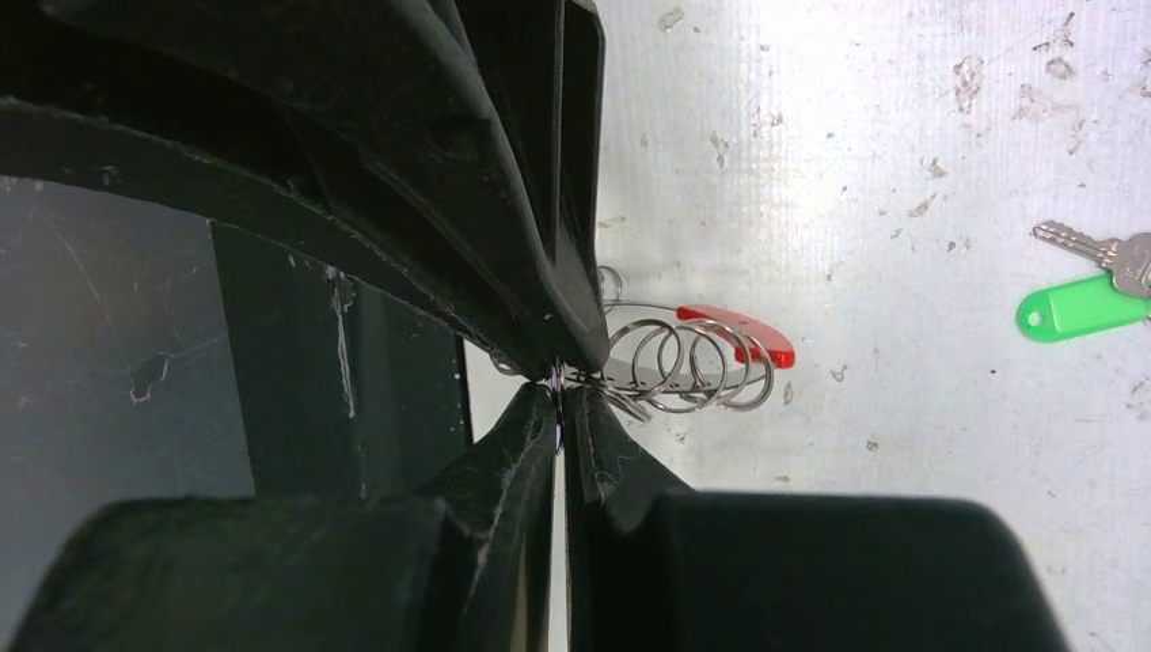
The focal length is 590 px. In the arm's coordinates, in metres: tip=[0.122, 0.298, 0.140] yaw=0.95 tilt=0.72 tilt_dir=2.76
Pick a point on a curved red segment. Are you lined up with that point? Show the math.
Curved red segment: at (777, 345)
Going straight down, the gripper lands at: (622, 315)
Error right in the picture ≈ 0.071 m
Error up in the picture ≈ -0.011 m
Picture right, in the arm's axes = (cos(yaw), sin(yaw)) = (cos(0.95), sin(0.95)) = (0.582, 0.813)
Picture up, in the arm's axes = (-sin(yaw), cos(yaw)) = (-0.813, 0.582)
Move = error right · picture right + error up · picture up = 0.071 · (0.582, 0.813) + (-0.011) · (-0.813, 0.582) = (0.050, 0.051) m
New position = tip + move = (0.122, 0.298) + (0.050, 0.051) = (0.172, 0.349) m
Length of the move = √(0.050² + 0.051²) = 0.071 m
Lined up (within 0.02 m)? 0.071 ≥ 0.02, so no
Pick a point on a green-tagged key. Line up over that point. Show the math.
Green-tagged key: at (1077, 309)
Going straight down, the gripper lands at: (622, 315)
Error right in the picture ≈ 0.189 m
Error up in the picture ≈ 0.010 m
Picture right, in the arm's axes = (cos(yaw), sin(yaw)) = (cos(0.95), sin(0.95)) = (0.582, 0.813)
Picture up, in the arm's axes = (-sin(yaw), cos(yaw)) = (-0.813, 0.582)
Move = error right · picture right + error up · picture up = 0.189 · (0.582, 0.813) + 0.010 · (-0.813, 0.582) = (0.102, 0.159) m
New position = tip + move = (0.122, 0.298) + (0.102, 0.159) = (0.224, 0.457) m
Length of the move = √(0.102² + 0.159²) = 0.189 m
Lined up already (within 0.02 m)? 0.189 ≥ 0.02, so no
